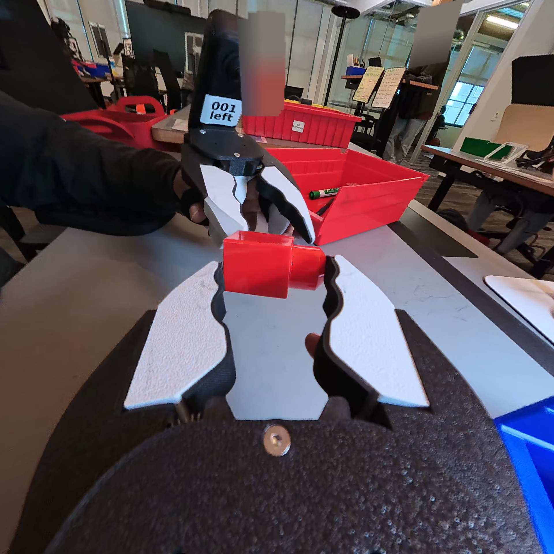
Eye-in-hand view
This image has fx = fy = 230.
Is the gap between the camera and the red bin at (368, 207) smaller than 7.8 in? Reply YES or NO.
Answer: NO.
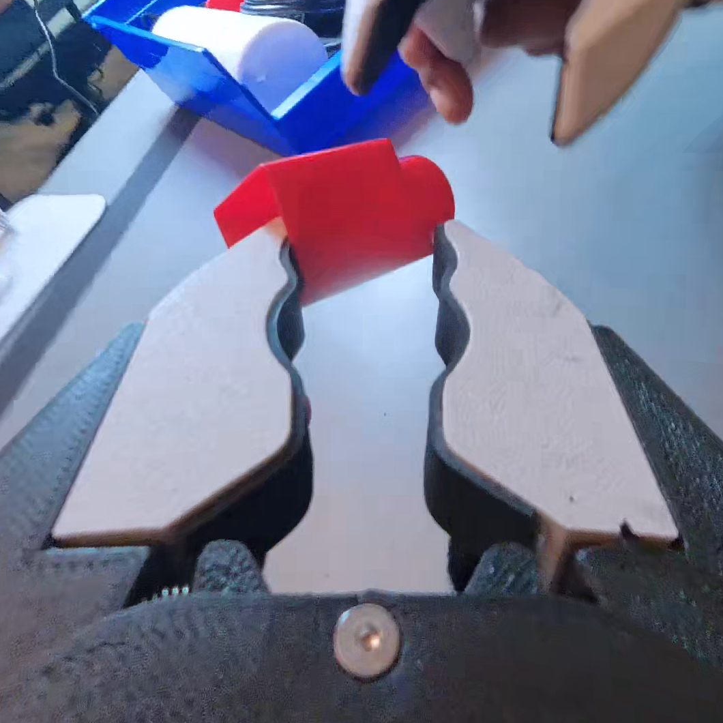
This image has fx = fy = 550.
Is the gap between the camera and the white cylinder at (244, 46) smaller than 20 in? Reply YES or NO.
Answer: YES.
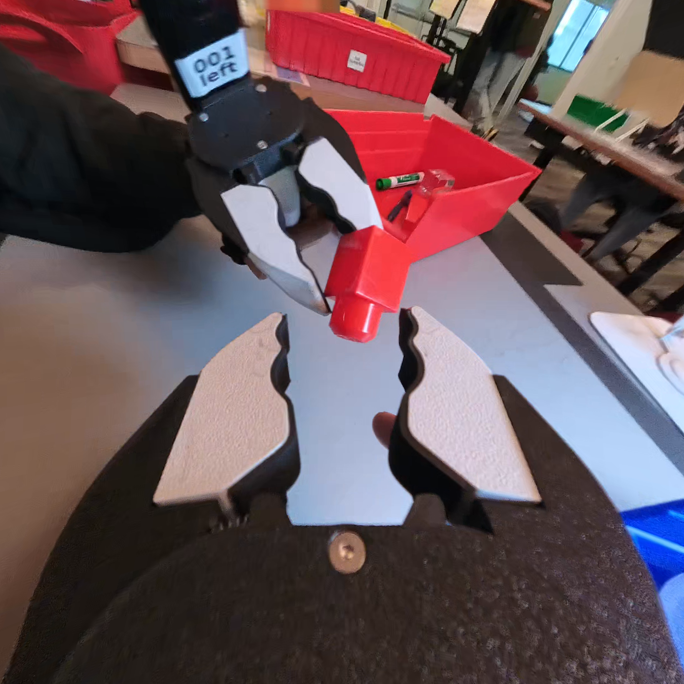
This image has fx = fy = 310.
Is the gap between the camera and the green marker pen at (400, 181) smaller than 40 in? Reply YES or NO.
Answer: YES.
